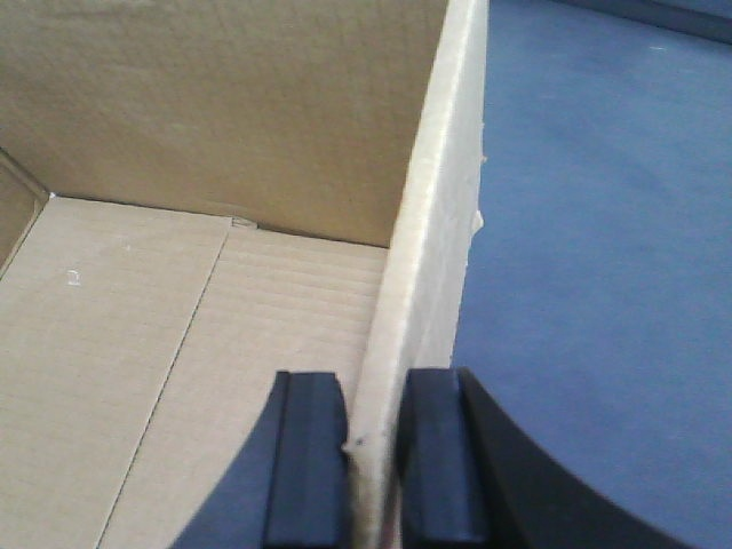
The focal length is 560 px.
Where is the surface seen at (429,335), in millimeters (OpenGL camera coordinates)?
(15, -19, -133)

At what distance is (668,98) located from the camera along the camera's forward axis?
2.516 feet

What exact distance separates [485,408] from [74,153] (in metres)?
0.323

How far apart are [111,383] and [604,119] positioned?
2.309 ft

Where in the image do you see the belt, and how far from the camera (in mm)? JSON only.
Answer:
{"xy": [594, 252], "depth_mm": 636}

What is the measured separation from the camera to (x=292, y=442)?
8.5cm

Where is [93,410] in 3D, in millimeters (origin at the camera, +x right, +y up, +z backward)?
(-149, -85, -313)

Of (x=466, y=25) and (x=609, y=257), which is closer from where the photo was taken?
(x=466, y=25)

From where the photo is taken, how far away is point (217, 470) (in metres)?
0.288

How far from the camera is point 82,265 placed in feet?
1.199

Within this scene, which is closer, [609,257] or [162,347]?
[162,347]

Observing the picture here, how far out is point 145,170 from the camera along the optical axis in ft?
1.097

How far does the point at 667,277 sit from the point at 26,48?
581mm

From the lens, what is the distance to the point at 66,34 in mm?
258

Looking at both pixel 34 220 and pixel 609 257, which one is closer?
pixel 34 220

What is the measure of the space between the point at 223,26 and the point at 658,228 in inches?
21.99

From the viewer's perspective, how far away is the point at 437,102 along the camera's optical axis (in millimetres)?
123

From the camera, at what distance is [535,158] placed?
73.5 centimetres
